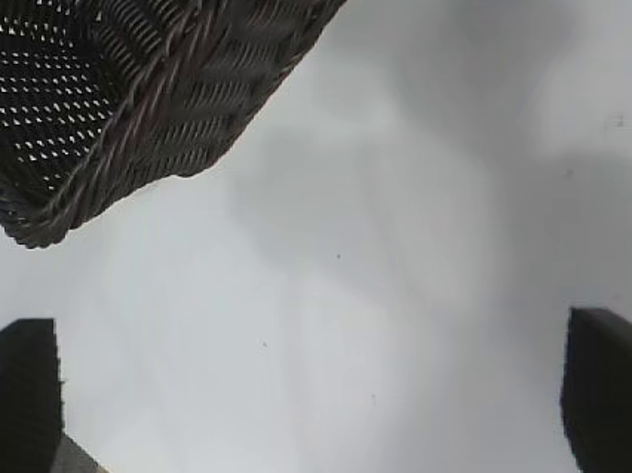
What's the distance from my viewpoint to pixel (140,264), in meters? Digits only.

0.40

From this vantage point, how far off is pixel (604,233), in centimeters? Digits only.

26

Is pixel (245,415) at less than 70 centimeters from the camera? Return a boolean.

True

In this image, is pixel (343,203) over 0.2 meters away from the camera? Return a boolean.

True

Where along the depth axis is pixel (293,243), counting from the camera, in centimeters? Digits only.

34

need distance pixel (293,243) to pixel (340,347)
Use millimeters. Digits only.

50

